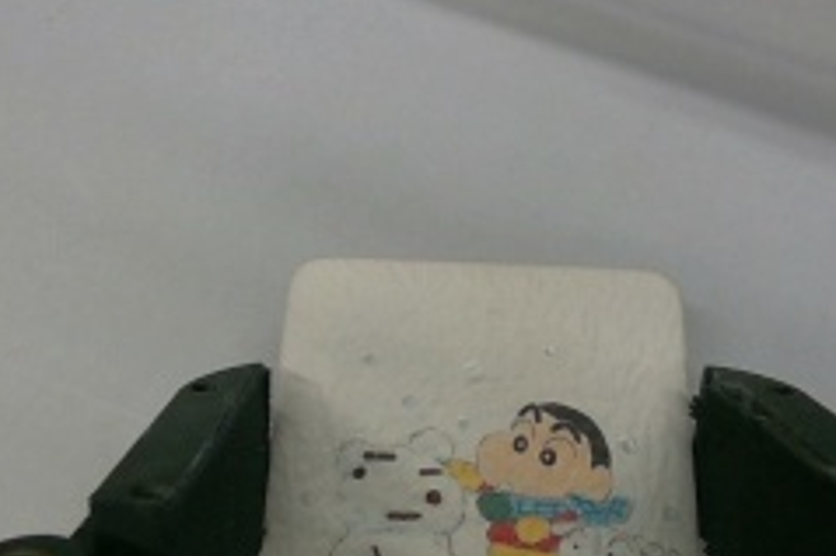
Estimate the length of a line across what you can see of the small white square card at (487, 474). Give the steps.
Actual size ≈ 5.1 cm
Edge pixels: (273, 465), (689, 484)
Size in the image = sqrt((689 - 273)^2 + (484 - 465)^2) = 416 px
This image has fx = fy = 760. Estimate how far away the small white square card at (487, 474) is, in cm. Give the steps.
Depth = focal length * actual size / size in the image = 760 * 5.1 / 416 = 9.3 cm
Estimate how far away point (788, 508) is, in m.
0.08
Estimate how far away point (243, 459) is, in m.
0.09
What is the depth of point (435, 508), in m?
0.09
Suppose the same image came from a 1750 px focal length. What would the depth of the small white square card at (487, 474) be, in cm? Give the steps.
Depth = focal length * actual size / size in the image = 1750 * 5.1 / 416 = 21.5 cm
